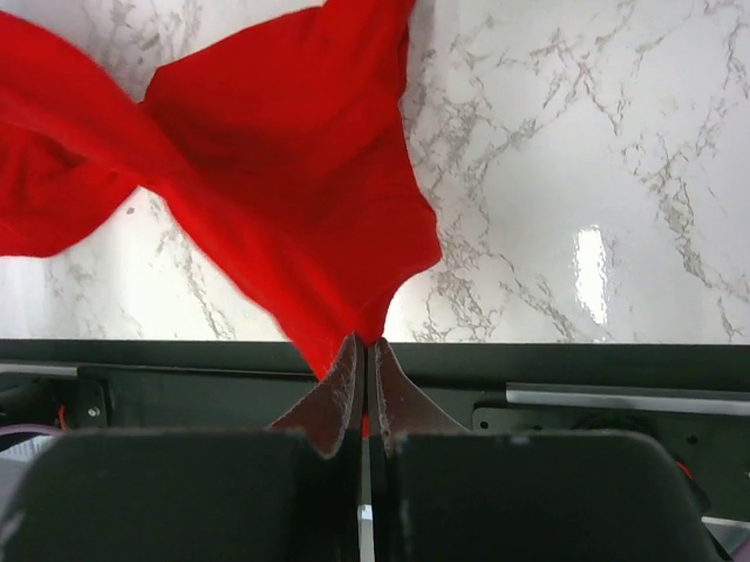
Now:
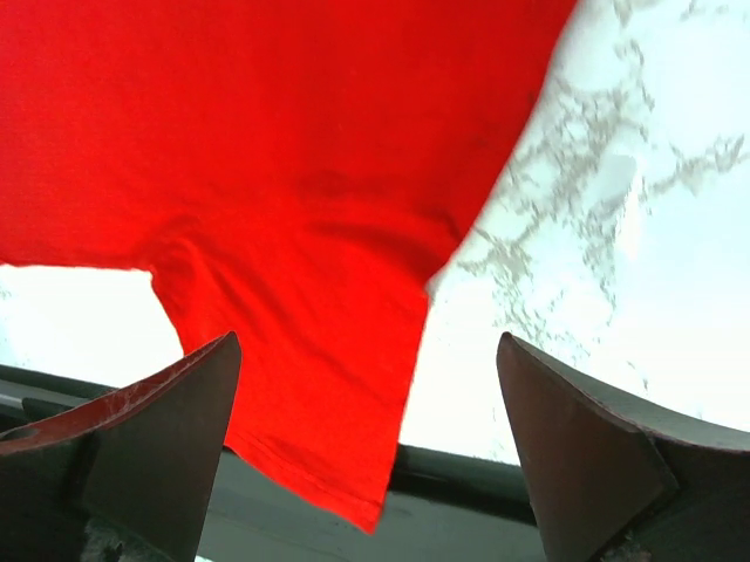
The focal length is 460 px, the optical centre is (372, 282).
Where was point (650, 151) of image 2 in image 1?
[493, 130]
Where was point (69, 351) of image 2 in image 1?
[125, 317]
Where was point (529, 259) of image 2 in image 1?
[438, 198]
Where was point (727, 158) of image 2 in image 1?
[530, 130]
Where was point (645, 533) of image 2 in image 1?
on the gripper
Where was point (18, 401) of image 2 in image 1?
[72, 369]
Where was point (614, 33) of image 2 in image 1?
[468, 73]
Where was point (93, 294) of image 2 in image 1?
[151, 266]
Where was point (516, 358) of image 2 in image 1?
on the gripper
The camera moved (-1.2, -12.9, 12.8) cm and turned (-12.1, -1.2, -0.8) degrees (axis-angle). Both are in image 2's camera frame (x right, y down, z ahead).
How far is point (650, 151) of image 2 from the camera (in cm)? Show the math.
In image 1: (493, 130)
Lens distortion: small
Corrected for the turn = (493, 130) rotated by (12.1, 1.2, 0.8) degrees = (519, 13)
Shift in y = 13 − 151 = -138 px
Pixels from centre = 13 − 282 = -269 px
Depth = (focal length × move down − pixels from centre × move ahead) / shift = (460 × (-12.9) − (-269) × 12.8) / (-138) = (-5934 − (-3443.2)) / (-138) = -2490.8 / (-138) = 18.0 cm
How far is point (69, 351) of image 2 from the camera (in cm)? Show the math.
In image 1: (125, 317)
Lens distortion: small
Corrected for the turn = (125, 317) rotated by (12.1, 1.2, 0.8) degrees = (136, 216)
Shift in y = 216 − 351 = -135 px
Pixels from centre = 216 − 282 = -66 px
Depth = (focal length × move down − pixels from centre × move ahead) / shift = (460 × (-12.9) − (-66) × 12.8) / (-135) = (-5934 − (-844.8)) / (-135) = -5089.2 / (-135) = 37.7 cm
